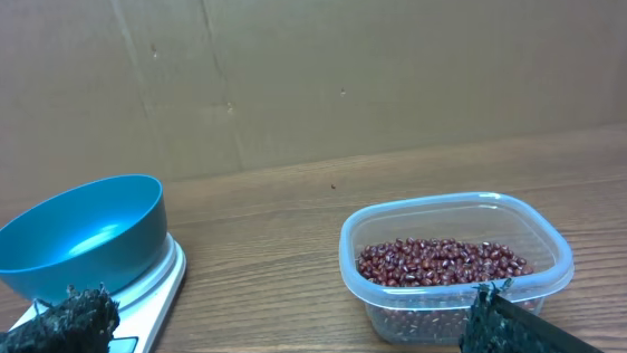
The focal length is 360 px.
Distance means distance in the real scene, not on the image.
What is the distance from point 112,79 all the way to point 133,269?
393 millimetres

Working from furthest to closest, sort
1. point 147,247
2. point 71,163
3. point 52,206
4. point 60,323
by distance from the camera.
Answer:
1. point 71,163
2. point 52,206
3. point 147,247
4. point 60,323

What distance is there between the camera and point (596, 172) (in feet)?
1.53

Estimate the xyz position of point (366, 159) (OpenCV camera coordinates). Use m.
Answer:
(0.088, -0.029, 0.611)

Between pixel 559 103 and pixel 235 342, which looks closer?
pixel 235 342

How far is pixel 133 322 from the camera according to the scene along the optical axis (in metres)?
0.32

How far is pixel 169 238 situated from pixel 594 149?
57.6 cm

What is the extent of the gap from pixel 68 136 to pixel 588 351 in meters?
0.75

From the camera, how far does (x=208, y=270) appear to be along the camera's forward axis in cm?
40.6

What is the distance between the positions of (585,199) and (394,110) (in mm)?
281

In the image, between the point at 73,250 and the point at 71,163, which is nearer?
the point at 73,250

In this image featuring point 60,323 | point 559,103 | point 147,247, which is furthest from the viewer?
point 559,103

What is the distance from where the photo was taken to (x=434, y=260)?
307 millimetres

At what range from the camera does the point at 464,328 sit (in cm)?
25.5

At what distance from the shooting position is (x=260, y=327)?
1.060ft

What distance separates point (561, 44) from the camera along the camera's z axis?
0.54m

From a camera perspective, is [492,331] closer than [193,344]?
Yes

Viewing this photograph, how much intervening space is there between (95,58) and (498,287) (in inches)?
25.00

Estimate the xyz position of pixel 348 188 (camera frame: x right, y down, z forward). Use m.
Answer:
(0.050, 0.017, 0.529)

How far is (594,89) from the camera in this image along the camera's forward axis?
57.0 centimetres

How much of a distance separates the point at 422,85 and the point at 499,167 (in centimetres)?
16.8

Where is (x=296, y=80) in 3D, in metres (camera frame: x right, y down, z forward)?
(-0.028, -0.153, 0.579)

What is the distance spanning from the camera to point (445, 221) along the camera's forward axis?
13.26 inches
